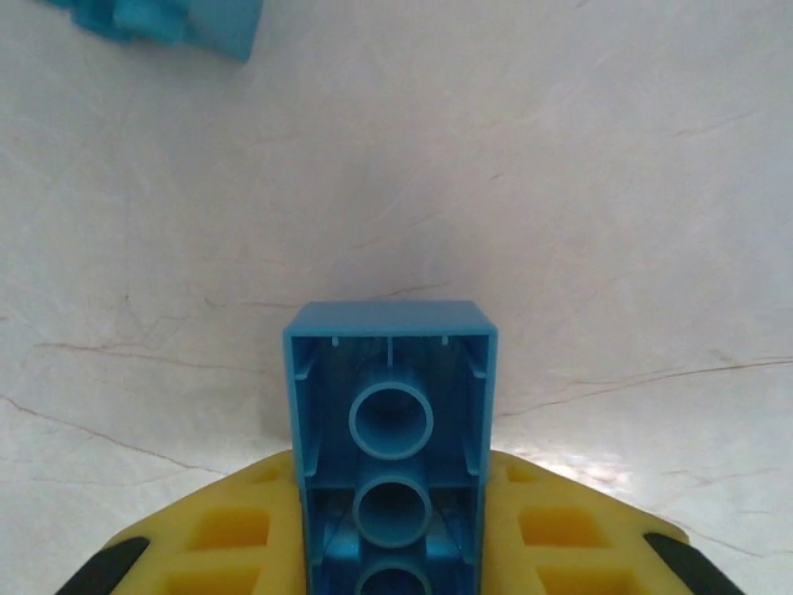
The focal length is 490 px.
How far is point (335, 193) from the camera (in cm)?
10.0
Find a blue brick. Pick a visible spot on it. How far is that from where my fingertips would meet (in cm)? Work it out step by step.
Where the fingertips would meet: pixel (393, 483), depth ≈ 9.3 cm
Blue brick: pixel (389, 378), depth ≈ 7.4 cm
Ahead = object depth - fingertip depth = 7.4 - 9.3 = -1.9 cm
Right of the fingertips ≈ -0.1 cm
Down from the fingertips ≈ -2.3 cm
Straight-line distance = √(ahead² + right² + down²) = √((-1.9)² + (-0.1)² + (-2.3)²) = 3.0 cm
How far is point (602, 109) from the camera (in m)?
0.099
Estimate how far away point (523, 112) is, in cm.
9.8
